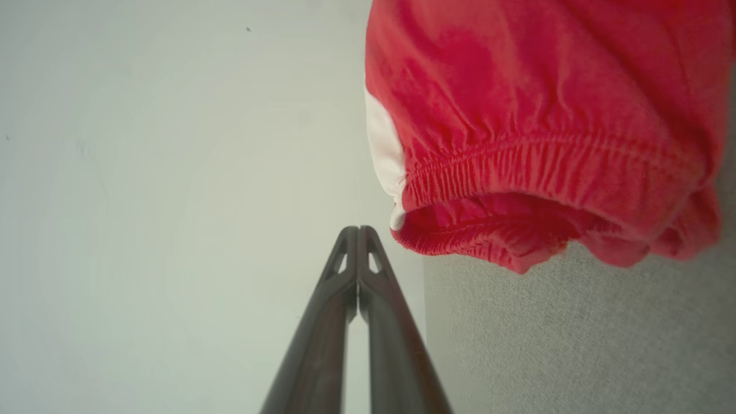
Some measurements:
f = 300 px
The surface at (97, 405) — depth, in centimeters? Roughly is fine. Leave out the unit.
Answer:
61
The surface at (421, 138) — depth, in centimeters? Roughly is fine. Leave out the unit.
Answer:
15
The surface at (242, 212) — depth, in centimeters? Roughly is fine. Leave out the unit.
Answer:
53
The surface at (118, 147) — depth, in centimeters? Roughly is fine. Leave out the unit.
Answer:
45
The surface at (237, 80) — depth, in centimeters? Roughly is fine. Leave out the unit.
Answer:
44
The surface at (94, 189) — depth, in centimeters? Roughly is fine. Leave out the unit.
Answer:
47
